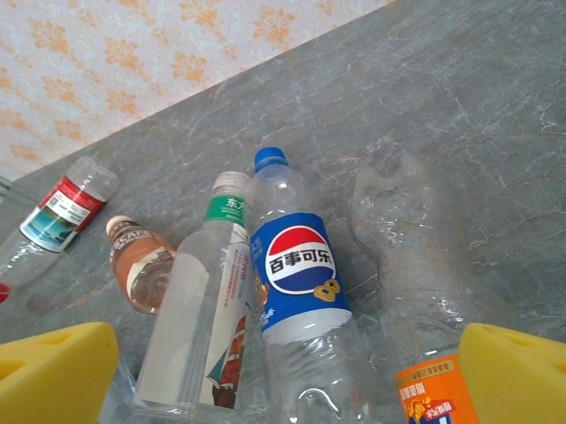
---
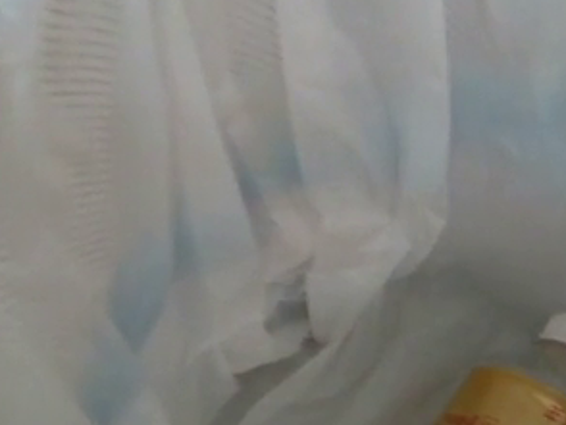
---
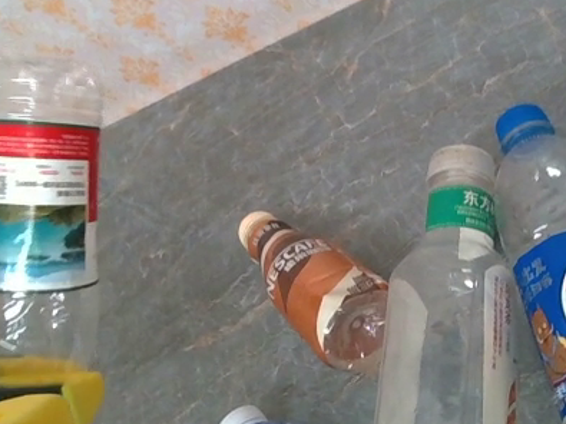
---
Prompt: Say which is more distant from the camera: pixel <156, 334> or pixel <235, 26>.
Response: Pixel <235, 26>

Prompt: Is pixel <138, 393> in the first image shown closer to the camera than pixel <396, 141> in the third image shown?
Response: Yes

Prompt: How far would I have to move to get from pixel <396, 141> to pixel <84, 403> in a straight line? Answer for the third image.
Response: 27.0 cm

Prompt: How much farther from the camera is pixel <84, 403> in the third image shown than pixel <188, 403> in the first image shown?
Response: 12.9 cm

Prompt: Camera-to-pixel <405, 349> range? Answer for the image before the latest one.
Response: 37.2 cm

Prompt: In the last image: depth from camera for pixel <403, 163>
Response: 40.1 cm

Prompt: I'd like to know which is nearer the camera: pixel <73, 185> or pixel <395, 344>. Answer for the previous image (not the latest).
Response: Pixel <73, 185>

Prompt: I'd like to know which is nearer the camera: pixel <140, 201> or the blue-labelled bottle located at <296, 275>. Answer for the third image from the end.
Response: The blue-labelled bottle located at <296, 275>

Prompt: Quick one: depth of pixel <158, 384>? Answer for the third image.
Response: 47.5 cm

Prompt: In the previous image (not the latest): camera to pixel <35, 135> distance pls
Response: 14.8 cm

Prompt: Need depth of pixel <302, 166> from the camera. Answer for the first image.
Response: 34.8 cm

